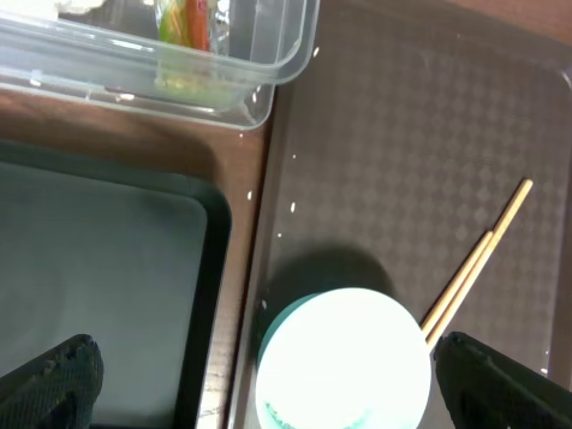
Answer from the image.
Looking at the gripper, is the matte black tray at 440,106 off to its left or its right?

Right.

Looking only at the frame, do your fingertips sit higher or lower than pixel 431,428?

Higher.

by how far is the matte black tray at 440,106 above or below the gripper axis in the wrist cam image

Up 1.3 cm.

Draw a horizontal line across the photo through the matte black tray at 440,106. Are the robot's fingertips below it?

Yes.

